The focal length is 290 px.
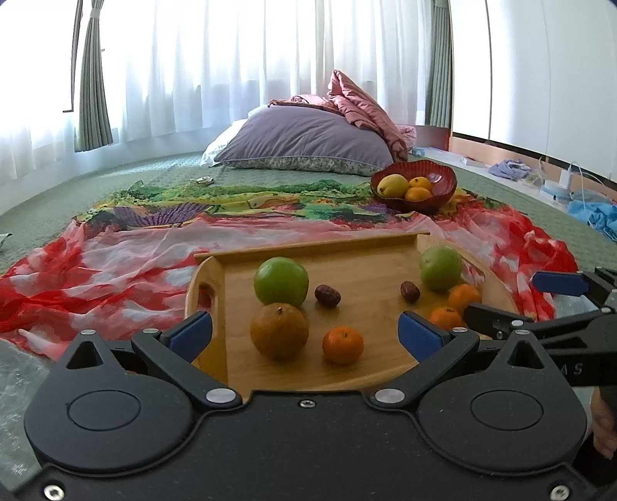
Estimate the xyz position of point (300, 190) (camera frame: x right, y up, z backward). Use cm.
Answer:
(-1.9, 13.2, -73.8)

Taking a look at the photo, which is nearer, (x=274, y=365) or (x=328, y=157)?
(x=274, y=365)

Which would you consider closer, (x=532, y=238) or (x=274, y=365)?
(x=274, y=365)

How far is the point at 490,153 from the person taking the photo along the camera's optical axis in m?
1.276

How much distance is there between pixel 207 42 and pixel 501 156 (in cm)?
171.8

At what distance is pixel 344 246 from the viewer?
1.398 feet

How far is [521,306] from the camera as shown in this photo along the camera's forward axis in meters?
0.290

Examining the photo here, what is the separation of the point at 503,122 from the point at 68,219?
1.835m

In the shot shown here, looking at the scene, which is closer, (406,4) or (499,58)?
(499,58)

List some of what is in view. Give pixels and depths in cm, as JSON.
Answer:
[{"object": "wooden tray", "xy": [370, 246], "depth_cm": 43.6}, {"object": "purple pillow", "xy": [309, 142], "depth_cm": 97.7}, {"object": "red bowl", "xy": [443, 182], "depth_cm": 63.9}]

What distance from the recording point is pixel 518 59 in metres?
0.879

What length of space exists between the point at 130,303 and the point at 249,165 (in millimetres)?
817

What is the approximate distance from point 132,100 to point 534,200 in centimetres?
200.3

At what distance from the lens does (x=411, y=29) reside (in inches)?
55.23

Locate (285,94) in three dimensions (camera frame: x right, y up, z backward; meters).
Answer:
(-0.129, 0.852, -1.507)

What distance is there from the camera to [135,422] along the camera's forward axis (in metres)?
0.044

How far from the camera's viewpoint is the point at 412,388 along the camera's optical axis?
0.061m

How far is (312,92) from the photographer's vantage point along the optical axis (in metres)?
1.512
